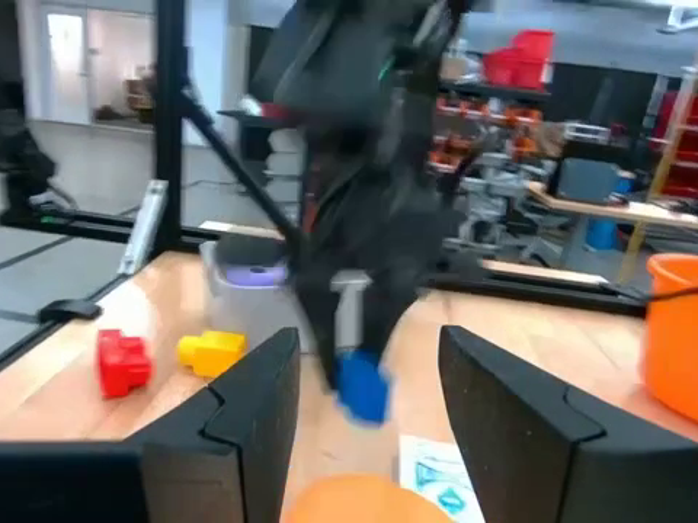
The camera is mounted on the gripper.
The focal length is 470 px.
Query: In the picture from the camera on the wrist, what's the up/down difference between the yellow block and the gripper's direction line? Use inches.
Result: It's 6.6 inches down.
Query: To center the gripper on the yellow block, go left or right?
Result: Left, as far as I can tell.
Query: Compute the distance along the gripper's forward axis from the finger tips to the yellow block. Use inches.
Result: Something like 10.7 inches.
